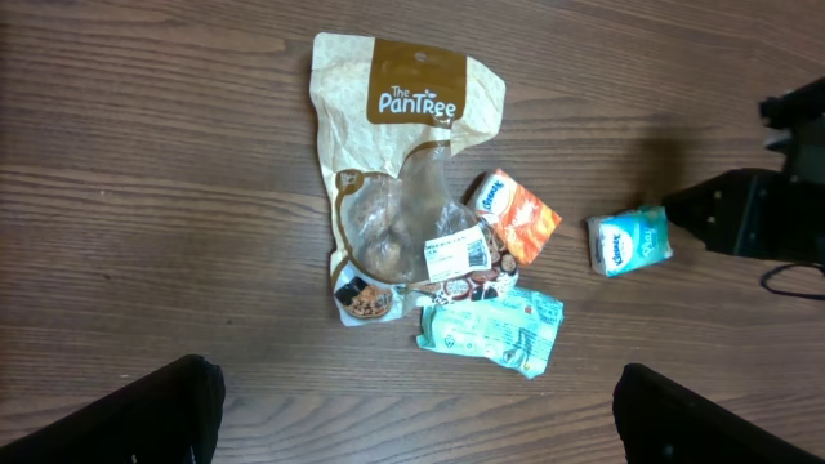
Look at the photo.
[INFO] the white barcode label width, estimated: 31mm.
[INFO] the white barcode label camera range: 309mm.
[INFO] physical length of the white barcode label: 45mm.
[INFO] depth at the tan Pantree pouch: 286mm.
